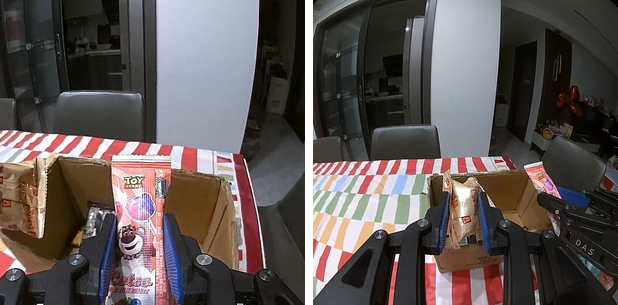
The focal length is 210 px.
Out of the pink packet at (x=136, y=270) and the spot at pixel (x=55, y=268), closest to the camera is the spot at pixel (x=55, y=268).
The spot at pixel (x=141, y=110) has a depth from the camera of 72.2 cm.
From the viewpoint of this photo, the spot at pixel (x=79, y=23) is 317.5 cm away.
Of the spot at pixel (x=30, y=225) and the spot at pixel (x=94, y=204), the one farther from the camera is the spot at pixel (x=94, y=204).
